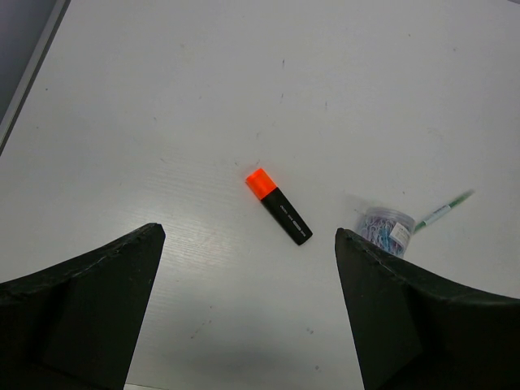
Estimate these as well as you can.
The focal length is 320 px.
Q: how far forward must the claw go to be level with the stubby black highlighter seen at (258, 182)
A: The gripper's remaining advance to be level with the stubby black highlighter is 17.6 cm.
Q: Which way is the stubby black highlighter from the fingertips, left or right, and how far?
A: To be in line with the stubby black highlighter, the fingertips should slide 0.3 cm right.
